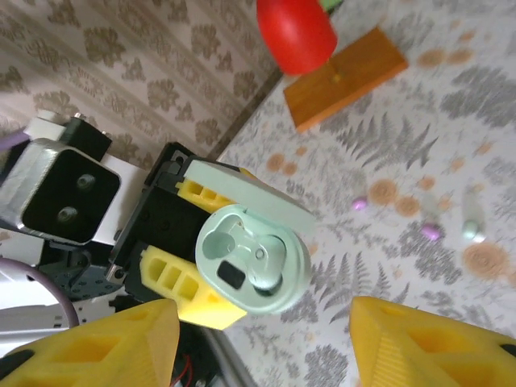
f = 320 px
Q: Compute the depth of the pale earbud at pixel (268, 261) in camera coordinates. Answer in cm. Return JSON.
A: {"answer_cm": 13}
Q: I'm curious how long the pale earbud at pixel (268, 261) is. Answer in cm. Return JSON.
A: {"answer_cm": 2}
